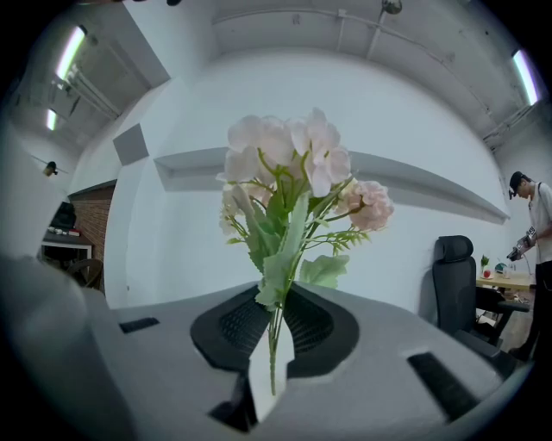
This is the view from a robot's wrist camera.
Estimate depth: point (274, 99). Roughly is fine.
Answer: 22 inches
Which has more distance from the camera: point (356, 128) or point (286, 337)?
Answer: point (356, 128)
What depth would a depth sensor at the camera report for point (201, 221)? Roughly is fine.
Answer: 25 inches
